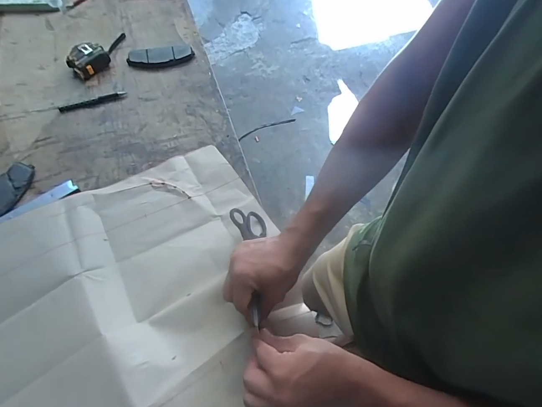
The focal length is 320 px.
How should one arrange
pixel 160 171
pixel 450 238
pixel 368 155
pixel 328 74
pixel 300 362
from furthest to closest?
pixel 328 74, pixel 160 171, pixel 368 155, pixel 300 362, pixel 450 238

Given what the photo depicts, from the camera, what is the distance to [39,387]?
40.8 centimetres

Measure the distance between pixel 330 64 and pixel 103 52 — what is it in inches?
64.98

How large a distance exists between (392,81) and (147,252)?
429mm

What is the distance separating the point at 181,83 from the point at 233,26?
72.90 inches

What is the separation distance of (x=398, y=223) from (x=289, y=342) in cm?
19.4

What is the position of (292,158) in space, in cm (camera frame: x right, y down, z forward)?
(12.0, -24.9, 175.3)

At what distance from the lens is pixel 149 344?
1.410 ft

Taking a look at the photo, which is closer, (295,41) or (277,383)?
(277,383)

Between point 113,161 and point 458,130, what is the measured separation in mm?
579

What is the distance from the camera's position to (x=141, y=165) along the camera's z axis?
0.606 meters

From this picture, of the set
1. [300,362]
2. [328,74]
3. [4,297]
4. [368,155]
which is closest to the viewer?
[300,362]

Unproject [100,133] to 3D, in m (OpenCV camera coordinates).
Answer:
(-0.342, -0.140, 0.641)

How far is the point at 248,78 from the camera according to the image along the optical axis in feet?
6.671

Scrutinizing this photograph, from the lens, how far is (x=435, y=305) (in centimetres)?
27.7

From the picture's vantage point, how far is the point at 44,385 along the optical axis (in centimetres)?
40.8

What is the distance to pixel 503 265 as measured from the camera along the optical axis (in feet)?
0.679

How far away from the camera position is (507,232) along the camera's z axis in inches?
7.84

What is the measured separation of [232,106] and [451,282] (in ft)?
5.962

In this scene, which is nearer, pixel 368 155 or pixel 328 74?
pixel 368 155

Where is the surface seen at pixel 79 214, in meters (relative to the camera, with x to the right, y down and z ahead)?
(-0.320, 0.018, 0.533)

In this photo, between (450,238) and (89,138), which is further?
(89,138)

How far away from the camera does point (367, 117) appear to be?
1.226 feet
